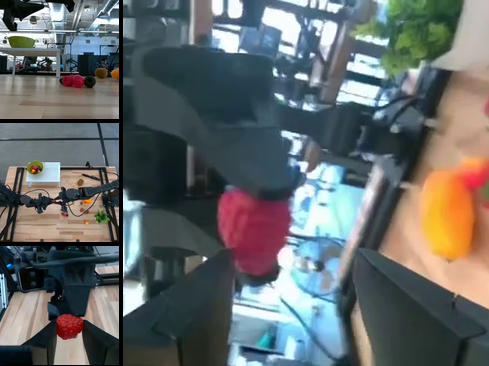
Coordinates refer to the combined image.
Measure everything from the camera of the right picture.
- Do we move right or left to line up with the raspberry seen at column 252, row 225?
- Left.
